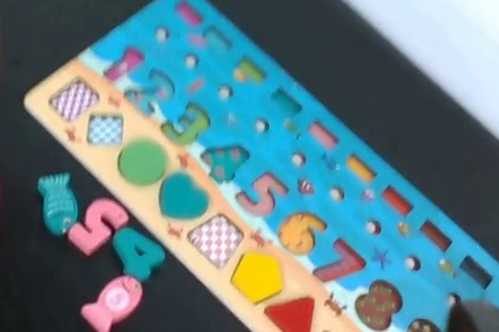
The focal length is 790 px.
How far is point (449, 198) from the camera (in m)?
0.62
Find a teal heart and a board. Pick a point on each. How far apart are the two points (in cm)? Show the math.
Teal heart: at (183, 201), depth ≈ 56.7 cm
Board: at (343, 268), depth ≈ 57.2 cm
Gap in the image plane ≈ 12.5 cm
Depth gap = 57.2 - 56.7 = 0.5 cm
Total distance = √(gap in the image plane² + depth gap²) = √(12.5² + 0.5²) = 12.5 cm
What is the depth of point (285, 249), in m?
0.57
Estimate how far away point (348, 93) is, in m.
0.65
